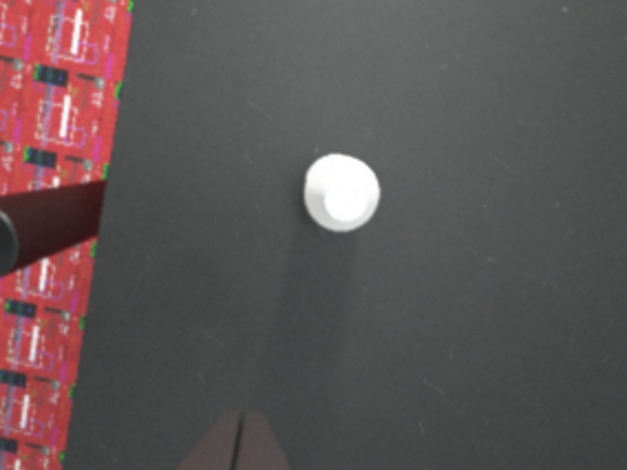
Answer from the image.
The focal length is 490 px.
The bottle at [341, 193] lies at a distance from pixel [279, 307] of about 21.1 cm.
In the comparison between pixel [438, 420] and the bottle at [341, 193], the closer to the camera is the bottle at [341, 193].
Seen from the camera, pixel [7, 409] lies further off than pixel [515, 440] by about 73.4 cm.
The photo places pixel [279, 307] at a depth of 54.1 cm.
